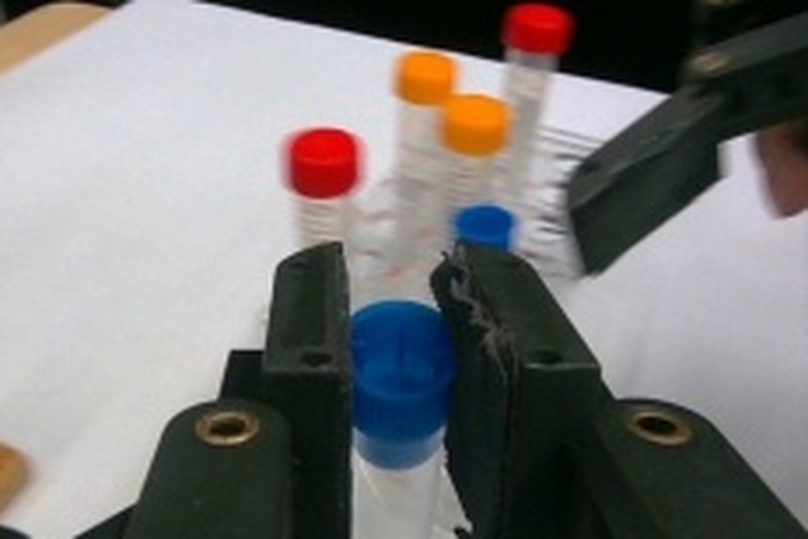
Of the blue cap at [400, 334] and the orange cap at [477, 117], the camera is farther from the orange cap.
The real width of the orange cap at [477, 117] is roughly 1.9 cm.
